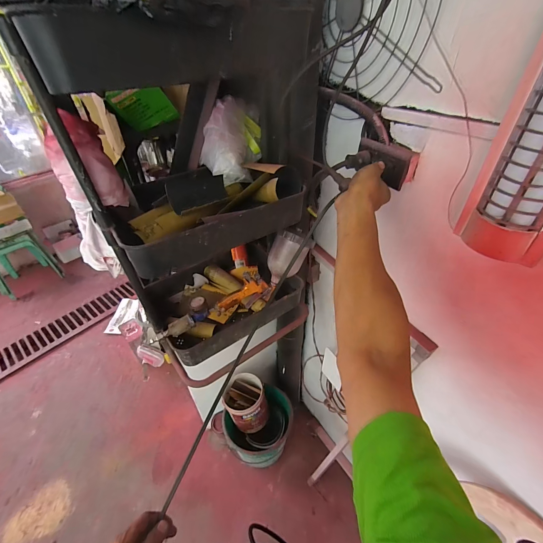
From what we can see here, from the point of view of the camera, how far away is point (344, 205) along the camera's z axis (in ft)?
1.475

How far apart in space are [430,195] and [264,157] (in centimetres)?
38.6

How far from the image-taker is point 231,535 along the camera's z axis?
1160mm

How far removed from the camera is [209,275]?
0.881 metres

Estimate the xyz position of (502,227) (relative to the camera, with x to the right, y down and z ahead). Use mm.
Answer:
(346, -66, 429)

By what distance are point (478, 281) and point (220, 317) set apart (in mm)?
594

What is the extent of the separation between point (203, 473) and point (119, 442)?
475mm

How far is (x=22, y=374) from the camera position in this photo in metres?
1.644

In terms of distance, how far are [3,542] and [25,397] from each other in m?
0.660

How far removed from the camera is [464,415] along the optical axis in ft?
2.188

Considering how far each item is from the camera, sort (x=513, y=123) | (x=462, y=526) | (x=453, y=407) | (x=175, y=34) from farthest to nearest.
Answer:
(x=453, y=407) → (x=513, y=123) → (x=175, y=34) → (x=462, y=526)

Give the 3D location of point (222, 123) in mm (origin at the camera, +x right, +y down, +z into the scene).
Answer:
(-111, -330, 637)

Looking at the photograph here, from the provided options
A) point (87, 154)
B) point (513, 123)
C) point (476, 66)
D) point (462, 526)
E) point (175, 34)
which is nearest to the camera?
point (462, 526)

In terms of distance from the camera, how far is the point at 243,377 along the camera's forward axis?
119.5cm

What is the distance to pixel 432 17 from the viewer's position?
440mm

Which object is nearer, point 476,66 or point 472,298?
point 476,66

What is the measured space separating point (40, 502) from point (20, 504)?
0.362ft

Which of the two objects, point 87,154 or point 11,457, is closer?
point 87,154

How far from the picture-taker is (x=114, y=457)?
1.350m

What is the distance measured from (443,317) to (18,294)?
9.188ft

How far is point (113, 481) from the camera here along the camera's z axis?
1261 mm

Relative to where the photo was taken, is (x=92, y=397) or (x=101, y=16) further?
(x=92, y=397)

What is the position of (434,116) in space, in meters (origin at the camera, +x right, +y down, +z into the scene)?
(0.277, -0.262, 0.490)
